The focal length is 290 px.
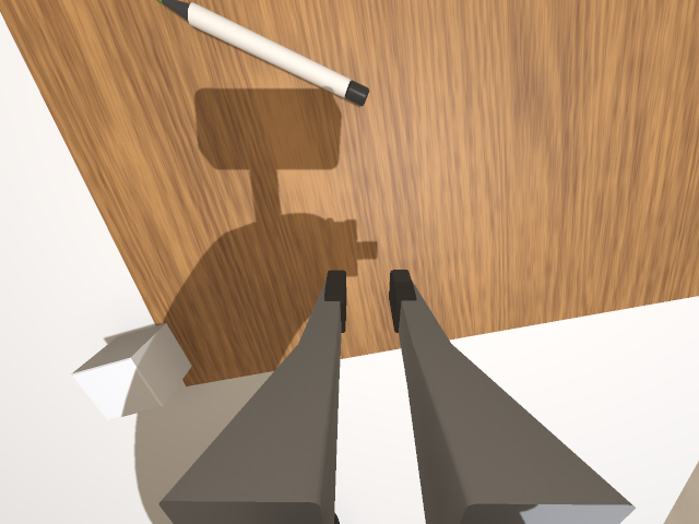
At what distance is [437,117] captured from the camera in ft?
0.548

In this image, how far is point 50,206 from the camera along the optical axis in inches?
7.08

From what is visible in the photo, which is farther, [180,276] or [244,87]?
[180,276]

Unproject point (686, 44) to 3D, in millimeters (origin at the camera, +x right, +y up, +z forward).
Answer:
(181, 117, 158)

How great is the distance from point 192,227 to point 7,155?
0.353ft

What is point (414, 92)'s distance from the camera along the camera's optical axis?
163 millimetres

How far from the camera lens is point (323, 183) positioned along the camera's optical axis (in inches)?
7.02

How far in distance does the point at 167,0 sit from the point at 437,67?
0.138 metres

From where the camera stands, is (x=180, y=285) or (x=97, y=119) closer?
(x=97, y=119)

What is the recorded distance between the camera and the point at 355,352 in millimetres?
221

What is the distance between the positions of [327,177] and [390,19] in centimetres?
8.6

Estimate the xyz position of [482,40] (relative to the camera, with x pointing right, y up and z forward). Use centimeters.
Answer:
(7.0, 11.7, 15.5)

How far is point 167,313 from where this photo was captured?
0.678ft

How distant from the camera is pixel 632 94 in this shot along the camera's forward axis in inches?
6.51

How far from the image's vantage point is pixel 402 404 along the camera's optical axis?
241 mm

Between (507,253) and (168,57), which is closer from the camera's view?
(168,57)

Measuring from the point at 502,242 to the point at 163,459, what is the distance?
0.329 meters
